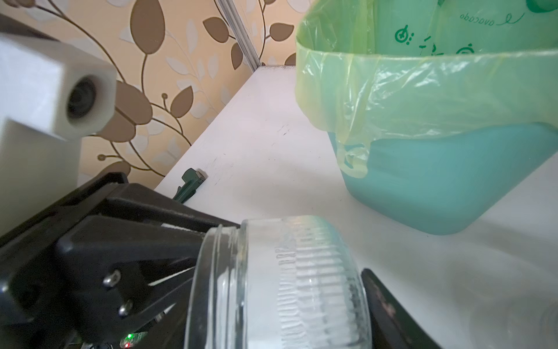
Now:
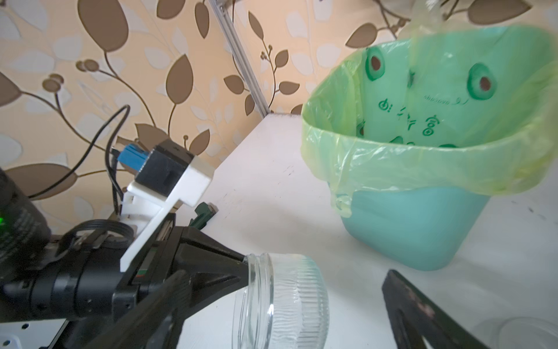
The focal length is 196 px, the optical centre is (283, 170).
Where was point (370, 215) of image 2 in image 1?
[384, 175]
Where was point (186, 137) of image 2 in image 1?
[164, 95]
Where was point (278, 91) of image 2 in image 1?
[269, 37]
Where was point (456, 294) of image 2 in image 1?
[474, 259]
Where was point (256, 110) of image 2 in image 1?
[245, 62]
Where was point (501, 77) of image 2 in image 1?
out of view
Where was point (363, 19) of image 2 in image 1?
out of view
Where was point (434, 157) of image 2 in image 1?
[520, 71]
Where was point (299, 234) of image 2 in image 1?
[296, 199]
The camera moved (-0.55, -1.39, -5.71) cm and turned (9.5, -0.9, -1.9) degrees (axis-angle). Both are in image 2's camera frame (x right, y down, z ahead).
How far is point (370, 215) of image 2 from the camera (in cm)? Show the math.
In image 1: (384, 175)
Lens distortion: small
With the camera's turn undone = (384, 175) rotated by (-9.5, 0.9, 1.9) degrees = (389, 212)
Disparity in x = 389 - 370 = 19 px
Pixels from centre = 389 - 283 = 106 px
Depth = (focal length * move right - pixels from centre * move ahead) / disparity = (196 * (-0.55) - 106 * (-5.71)) / 19 = (-107.8 - (-605.26)) / 19 = 497.46 / 19 = 26.2 cm
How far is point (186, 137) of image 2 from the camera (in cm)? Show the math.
In image 1: (164, 95)
Lens distortion: small
With the camera's turn undone = (164, 95) rotated by (-9.5, 0.9, 1.9) degrees = (176, 127)
Disparity in x = 176 - 186 = -10 px
Pixels from centre = 176 - 283 = -107 px
Depth = (focal length * move right - pixels from centre * move ahead) / disparity = (196 * (-0.55) - (-107) * (-5.71)) / (-10) = (-107.8 - 610.97) / (-10) = -718.77 / (-10) = 71.9 cm
